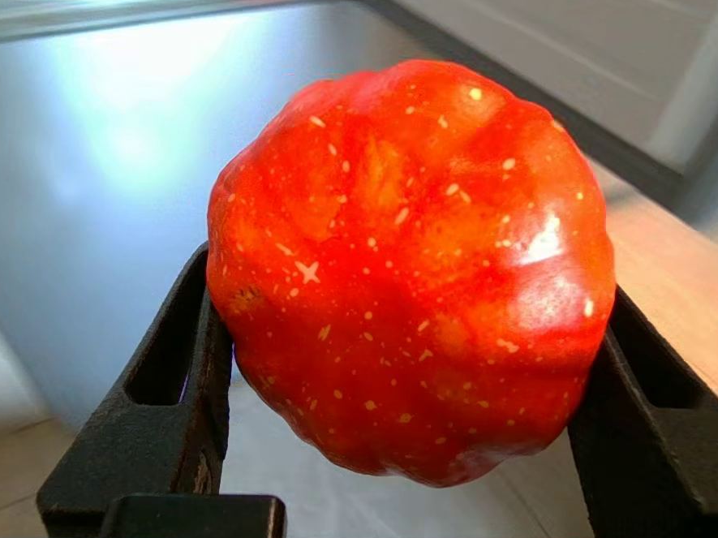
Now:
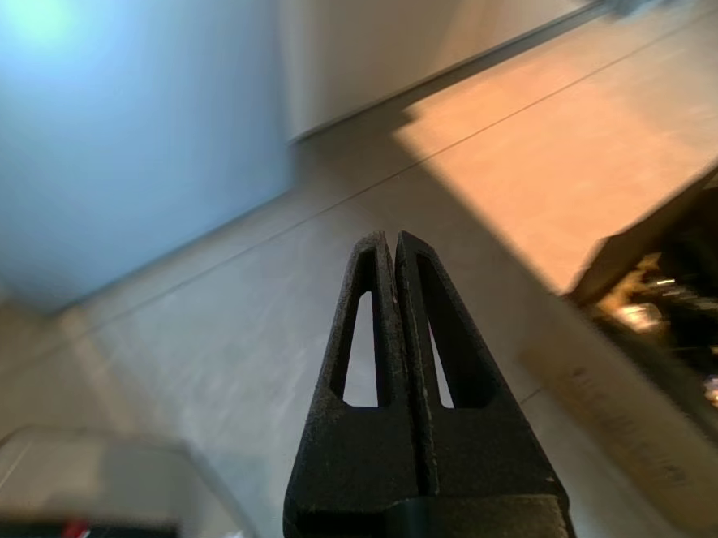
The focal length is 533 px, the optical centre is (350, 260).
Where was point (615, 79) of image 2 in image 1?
[677, 255]
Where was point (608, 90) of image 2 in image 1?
[670, 264]
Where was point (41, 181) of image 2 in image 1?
[115, 304]
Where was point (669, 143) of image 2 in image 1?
out of view
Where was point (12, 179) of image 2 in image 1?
[89, 301]
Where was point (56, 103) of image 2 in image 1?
[145, 237]
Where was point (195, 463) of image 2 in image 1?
out of view
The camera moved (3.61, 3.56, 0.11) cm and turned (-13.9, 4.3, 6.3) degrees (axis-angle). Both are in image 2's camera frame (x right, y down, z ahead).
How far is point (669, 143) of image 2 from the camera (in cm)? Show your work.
In image 1: out of view, so can't triangulate
Depth by eye ≈ 138.9 cm
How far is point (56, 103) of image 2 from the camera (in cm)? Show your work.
In image 1: (145, 237)
Lens distortion: small
Without the rotation = (145, 237) rotated by (13.9, -4.3, -6.3) degrees = (80, 128)
Shift in y = 128 - 103 = 25 px
Pixels from centre = 128 - 260 = -132 px
Depth = (focal length × move down - pixels from centre × move ahead) / shift = (533 × 3.56 - (-132) × 0.11) / 25 = (1897.48 - (-14.52)) / 25 = 1912 / 25 = 76.5 cm
